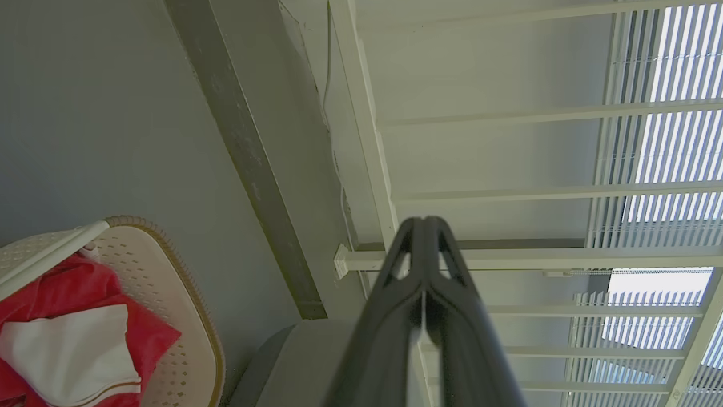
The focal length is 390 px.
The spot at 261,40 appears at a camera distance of 74.0 cm.
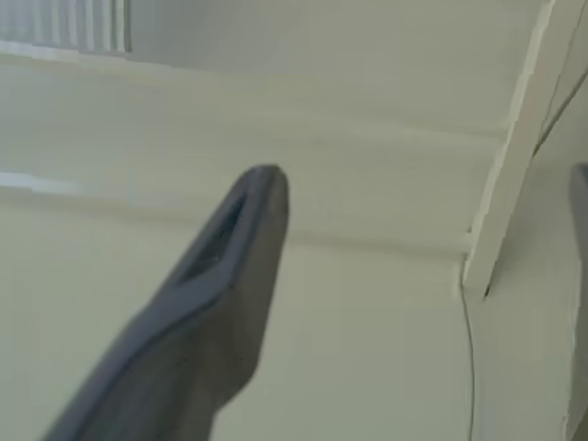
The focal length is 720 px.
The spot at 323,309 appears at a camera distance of 98.6 cm.
